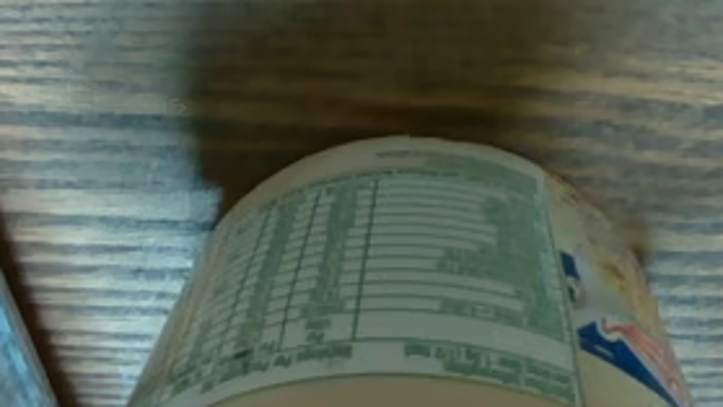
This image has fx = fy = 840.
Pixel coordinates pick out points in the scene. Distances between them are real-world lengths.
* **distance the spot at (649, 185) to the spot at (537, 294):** 40 mm.
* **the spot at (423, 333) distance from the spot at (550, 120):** 47 mm.
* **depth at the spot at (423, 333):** 75 mm.
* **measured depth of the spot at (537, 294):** 83 mm.
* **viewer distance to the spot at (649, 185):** 114 mm.
